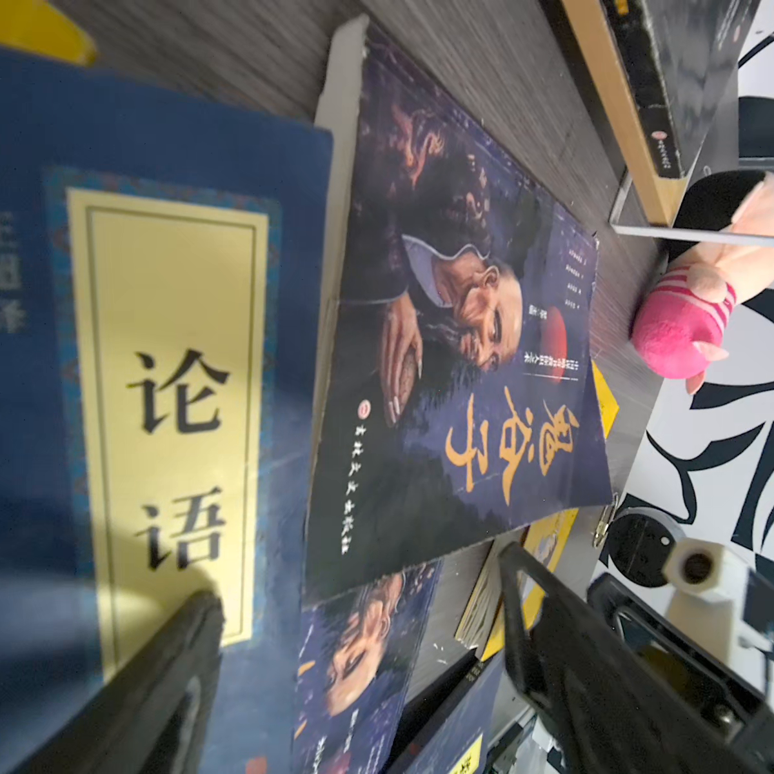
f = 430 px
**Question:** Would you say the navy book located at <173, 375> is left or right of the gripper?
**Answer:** left

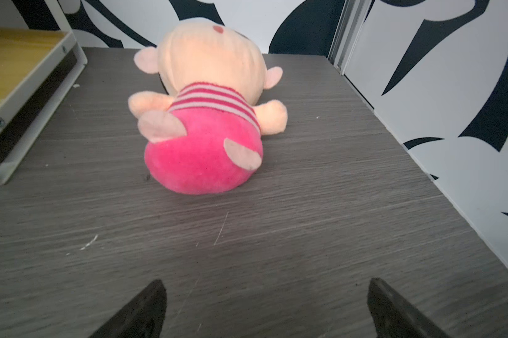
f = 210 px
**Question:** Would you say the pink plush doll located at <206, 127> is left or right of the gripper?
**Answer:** left

